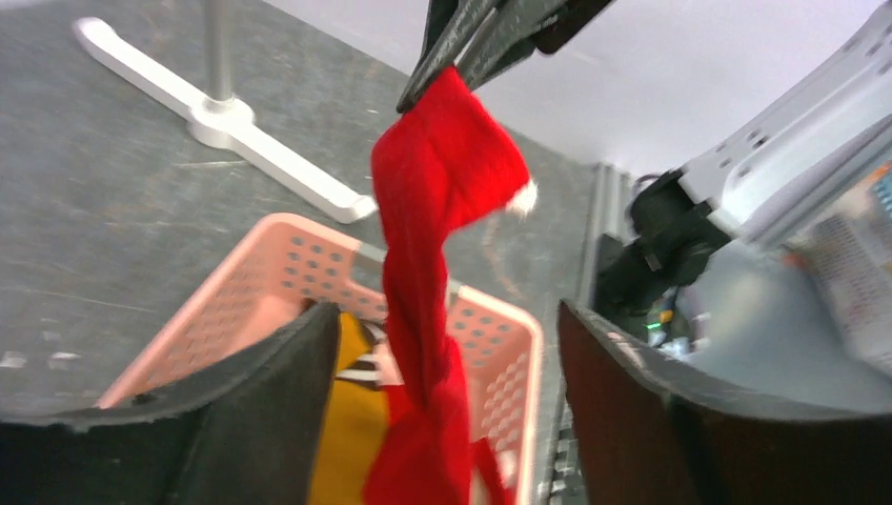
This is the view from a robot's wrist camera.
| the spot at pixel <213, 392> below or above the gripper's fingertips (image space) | Below. |
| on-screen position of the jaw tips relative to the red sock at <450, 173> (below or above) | Below. |
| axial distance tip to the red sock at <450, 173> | 3.0 cm. |
